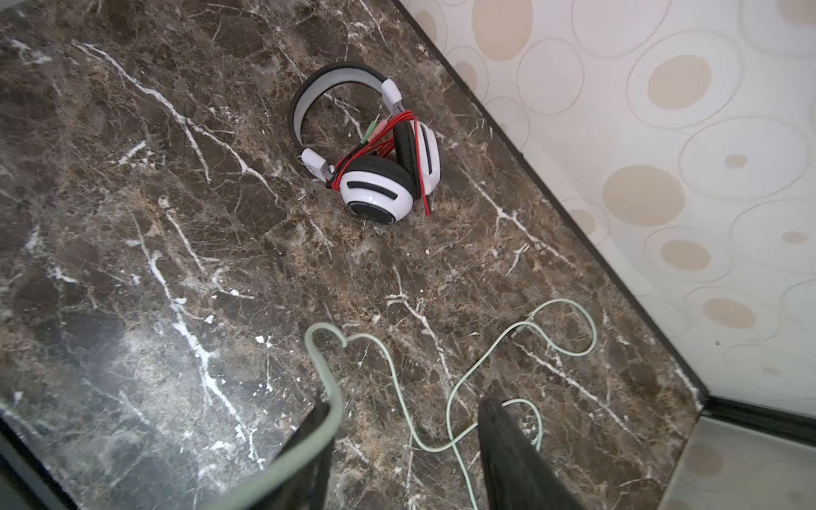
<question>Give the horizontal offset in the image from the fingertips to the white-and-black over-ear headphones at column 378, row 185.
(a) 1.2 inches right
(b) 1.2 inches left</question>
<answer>b</answer>
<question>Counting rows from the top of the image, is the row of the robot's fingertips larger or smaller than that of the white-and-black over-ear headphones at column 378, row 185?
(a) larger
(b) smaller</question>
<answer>a</answer>
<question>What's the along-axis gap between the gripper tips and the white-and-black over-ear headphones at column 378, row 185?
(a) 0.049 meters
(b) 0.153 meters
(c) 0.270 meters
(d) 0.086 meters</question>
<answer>c</answer>
